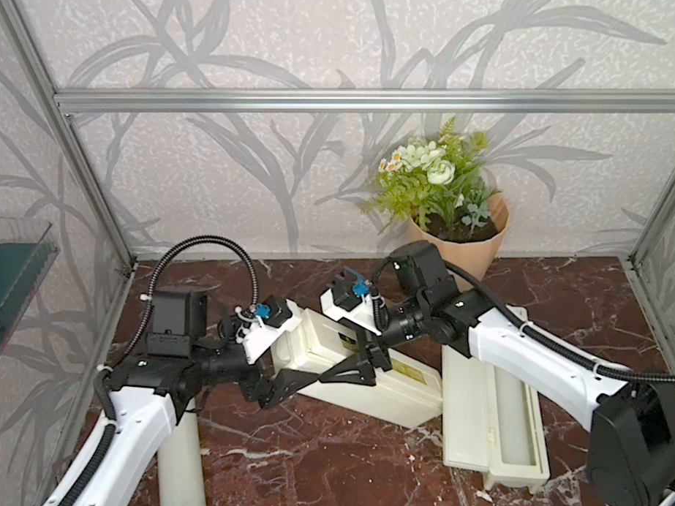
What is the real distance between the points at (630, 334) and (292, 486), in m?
0.738
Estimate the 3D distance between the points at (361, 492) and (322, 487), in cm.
6.5
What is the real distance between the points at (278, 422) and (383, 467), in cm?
20.4
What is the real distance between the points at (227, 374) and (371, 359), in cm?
19.0
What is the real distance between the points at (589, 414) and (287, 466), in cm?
54.9
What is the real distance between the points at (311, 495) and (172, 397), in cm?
41.0
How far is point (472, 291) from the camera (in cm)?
69.2
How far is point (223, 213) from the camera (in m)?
1.179
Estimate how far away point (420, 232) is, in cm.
102.3
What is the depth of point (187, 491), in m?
0.846
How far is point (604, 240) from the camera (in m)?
1.245
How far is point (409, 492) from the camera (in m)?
0.890
